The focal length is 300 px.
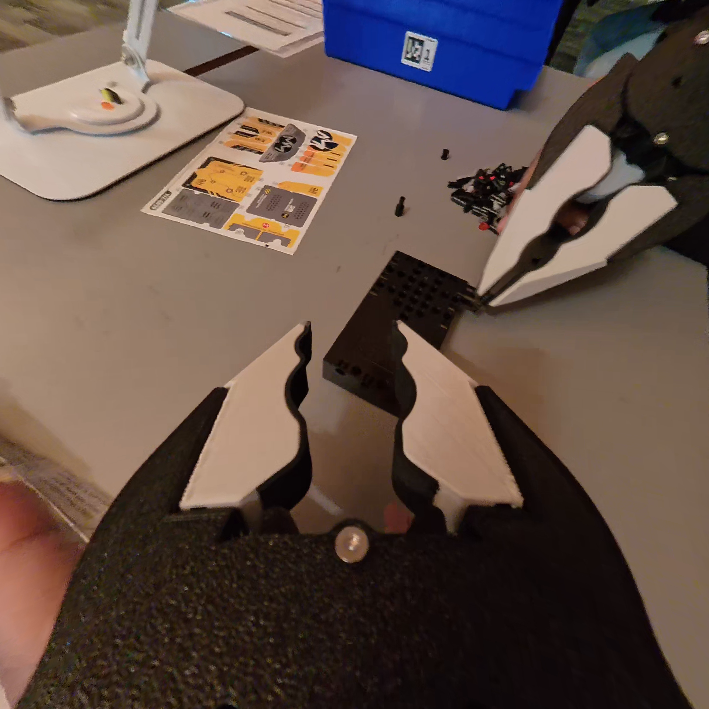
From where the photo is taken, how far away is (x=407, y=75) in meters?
0.401

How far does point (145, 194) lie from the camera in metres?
0.250

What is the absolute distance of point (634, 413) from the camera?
198mm

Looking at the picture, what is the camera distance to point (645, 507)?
170 millimetres

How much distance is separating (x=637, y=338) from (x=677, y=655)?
0.622 feet

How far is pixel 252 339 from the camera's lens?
0.195 meters

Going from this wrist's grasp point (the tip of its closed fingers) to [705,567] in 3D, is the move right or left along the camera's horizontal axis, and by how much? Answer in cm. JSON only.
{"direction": "right", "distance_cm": 18.6}

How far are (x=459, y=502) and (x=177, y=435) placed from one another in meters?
0.070

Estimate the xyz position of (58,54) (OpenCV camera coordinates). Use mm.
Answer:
(-339, -344, 341)

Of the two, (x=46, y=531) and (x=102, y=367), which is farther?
(x=102, y=367)

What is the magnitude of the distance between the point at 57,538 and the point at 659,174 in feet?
1.124

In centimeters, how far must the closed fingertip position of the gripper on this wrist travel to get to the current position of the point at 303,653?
12.5

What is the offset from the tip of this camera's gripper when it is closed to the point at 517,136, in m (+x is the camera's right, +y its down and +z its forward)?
(0.199, -0.253, 0.212)

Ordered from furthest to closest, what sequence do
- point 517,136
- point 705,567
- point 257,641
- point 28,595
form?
point 517,136
point 705,567
point 28,595
point 257,641

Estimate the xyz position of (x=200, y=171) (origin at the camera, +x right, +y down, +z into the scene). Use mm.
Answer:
(-140, -167, 271)

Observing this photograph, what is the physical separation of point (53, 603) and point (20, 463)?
72 millimetres

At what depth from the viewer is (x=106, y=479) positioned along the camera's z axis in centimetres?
14.9

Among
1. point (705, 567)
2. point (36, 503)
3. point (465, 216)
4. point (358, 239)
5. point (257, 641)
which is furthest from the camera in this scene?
point (465, 216)

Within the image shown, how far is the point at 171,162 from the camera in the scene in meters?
0.274

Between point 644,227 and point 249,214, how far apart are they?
268 mm

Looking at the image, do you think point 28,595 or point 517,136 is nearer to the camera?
point 28,595

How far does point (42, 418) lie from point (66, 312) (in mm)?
71

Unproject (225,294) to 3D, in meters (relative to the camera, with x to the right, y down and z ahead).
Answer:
(-0.091, -0.042, 0.210)

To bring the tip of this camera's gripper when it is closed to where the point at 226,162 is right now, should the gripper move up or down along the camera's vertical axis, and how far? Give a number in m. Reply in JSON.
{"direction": "up", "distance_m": 0.167}

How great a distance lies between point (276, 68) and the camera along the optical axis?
15.15 inches

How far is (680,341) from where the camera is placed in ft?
0.762

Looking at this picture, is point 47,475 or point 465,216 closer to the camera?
point 47,475
